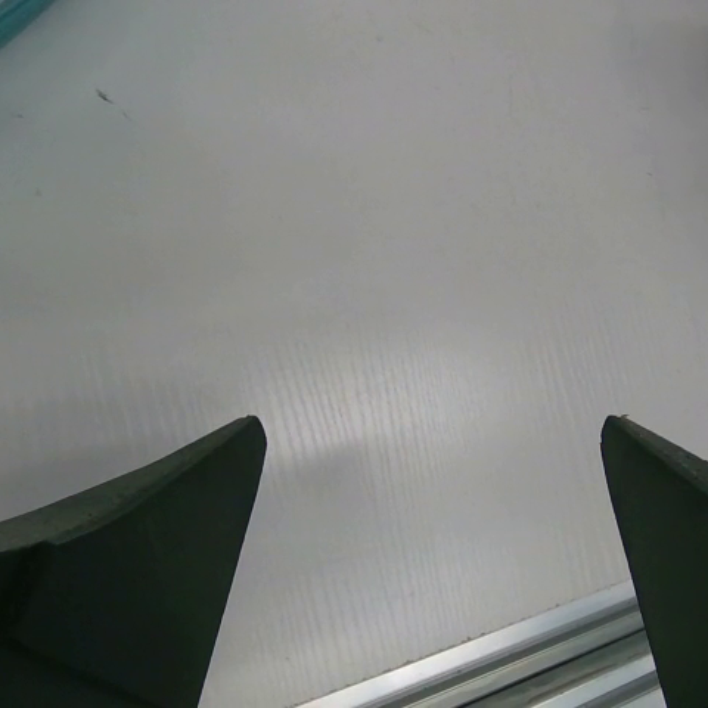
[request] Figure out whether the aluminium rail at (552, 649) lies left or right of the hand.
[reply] right
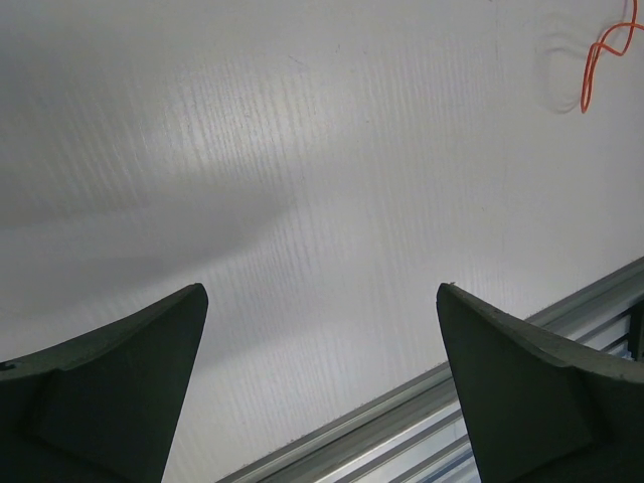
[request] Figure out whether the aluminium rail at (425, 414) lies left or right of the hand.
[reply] right
